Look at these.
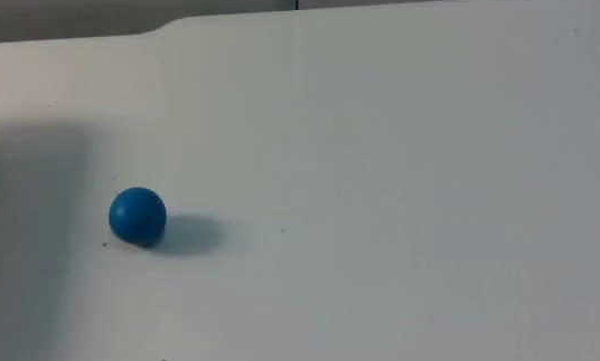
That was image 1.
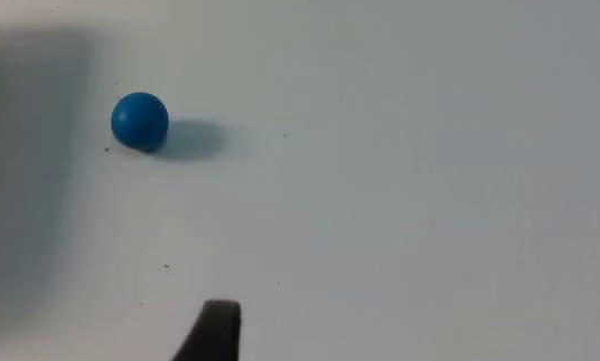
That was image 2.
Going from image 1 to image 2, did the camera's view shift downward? yes
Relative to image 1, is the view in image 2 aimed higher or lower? lower
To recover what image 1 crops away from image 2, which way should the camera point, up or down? down
